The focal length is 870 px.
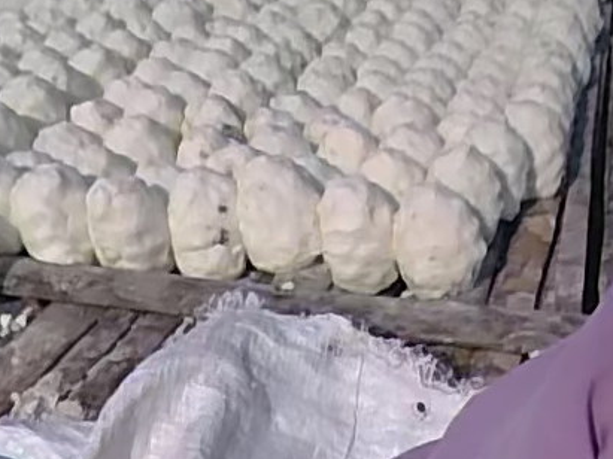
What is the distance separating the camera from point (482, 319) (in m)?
0.727

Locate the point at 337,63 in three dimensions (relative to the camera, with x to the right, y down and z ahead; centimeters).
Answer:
(4.2, -22.3, 117.5)

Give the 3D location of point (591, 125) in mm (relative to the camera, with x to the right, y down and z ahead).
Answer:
(386, -141, 1166)

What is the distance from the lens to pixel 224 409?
0.603 meters

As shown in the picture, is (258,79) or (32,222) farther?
(258,79)

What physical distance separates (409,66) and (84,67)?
419mm

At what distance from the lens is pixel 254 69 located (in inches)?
43.24

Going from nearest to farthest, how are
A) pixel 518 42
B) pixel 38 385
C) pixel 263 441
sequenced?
1. pixel 263 441
2. pixel 38 385
3. pixel 518 42

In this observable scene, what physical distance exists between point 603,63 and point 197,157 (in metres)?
0.732

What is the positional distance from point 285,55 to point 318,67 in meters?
0.053

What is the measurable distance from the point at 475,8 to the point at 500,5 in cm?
4.2

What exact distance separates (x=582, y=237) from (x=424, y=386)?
1.077 feet

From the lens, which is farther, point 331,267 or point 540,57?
point 540,57

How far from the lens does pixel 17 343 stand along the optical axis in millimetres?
799

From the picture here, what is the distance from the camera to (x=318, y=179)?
0.882 metres

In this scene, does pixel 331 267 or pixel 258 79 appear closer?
pixel 331 267

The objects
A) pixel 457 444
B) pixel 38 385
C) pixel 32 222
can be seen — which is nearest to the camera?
pixel 457 444

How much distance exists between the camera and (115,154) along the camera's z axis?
952 mm

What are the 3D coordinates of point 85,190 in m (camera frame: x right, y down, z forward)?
(-0.213, -0.038, 0.860)

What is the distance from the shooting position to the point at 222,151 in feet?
3.030

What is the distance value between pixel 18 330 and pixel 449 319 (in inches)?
15.88

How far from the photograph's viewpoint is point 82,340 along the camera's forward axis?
32.19 inches

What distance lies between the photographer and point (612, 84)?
53.18 inches
